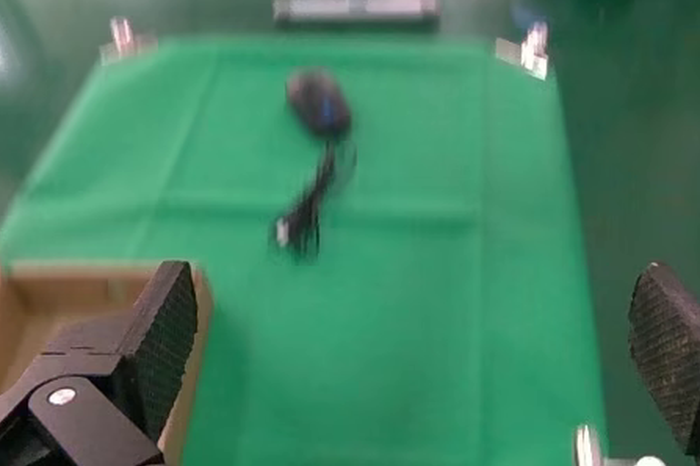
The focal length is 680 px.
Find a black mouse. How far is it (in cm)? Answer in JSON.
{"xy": [318, 100], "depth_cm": 76.9}
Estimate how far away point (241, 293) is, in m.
0.633
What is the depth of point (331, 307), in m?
0.621
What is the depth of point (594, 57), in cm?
205.7
